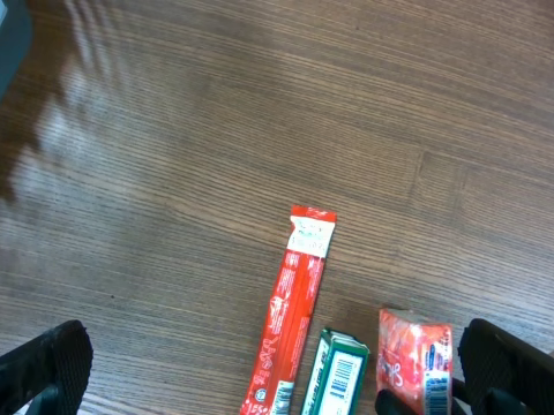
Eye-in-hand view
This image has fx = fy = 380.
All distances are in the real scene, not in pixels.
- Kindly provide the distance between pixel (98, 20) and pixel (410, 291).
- approximately 289 millimeters
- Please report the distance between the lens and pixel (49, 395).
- approximately 81 millimeters
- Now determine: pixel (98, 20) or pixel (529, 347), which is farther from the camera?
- pixel (98, 20)
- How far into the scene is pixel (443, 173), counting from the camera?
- approximately 279 millimeters
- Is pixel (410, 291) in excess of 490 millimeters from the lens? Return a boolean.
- false
